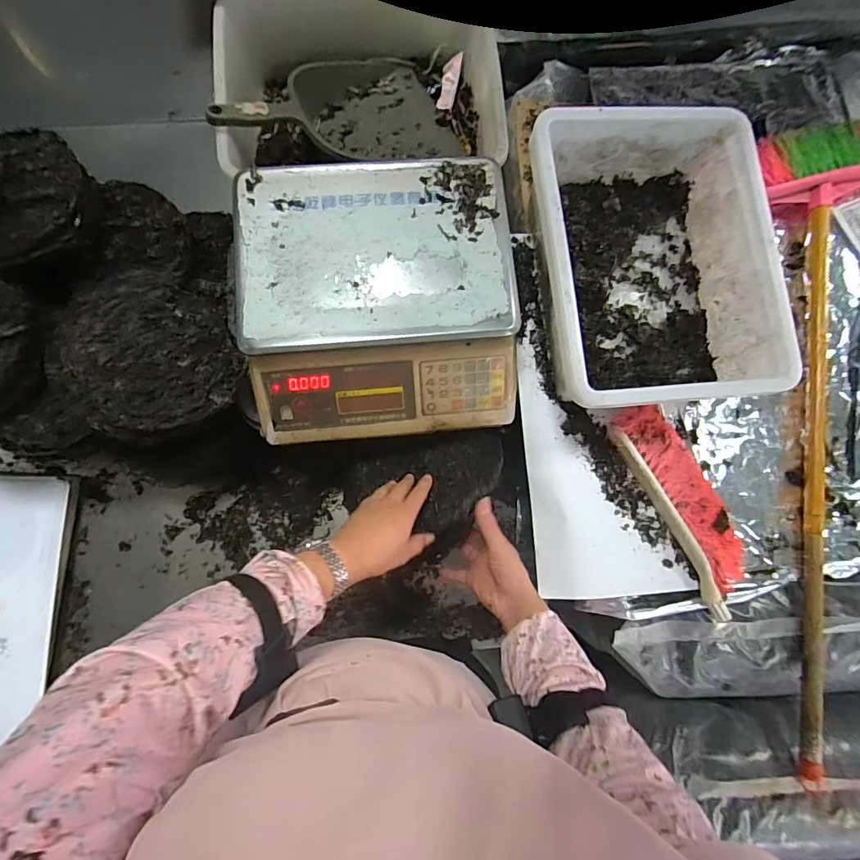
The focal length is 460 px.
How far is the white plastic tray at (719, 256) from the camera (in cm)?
60.7
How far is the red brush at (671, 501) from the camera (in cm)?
60.8
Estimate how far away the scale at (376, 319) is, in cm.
58.2
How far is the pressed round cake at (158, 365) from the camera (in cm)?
56.5
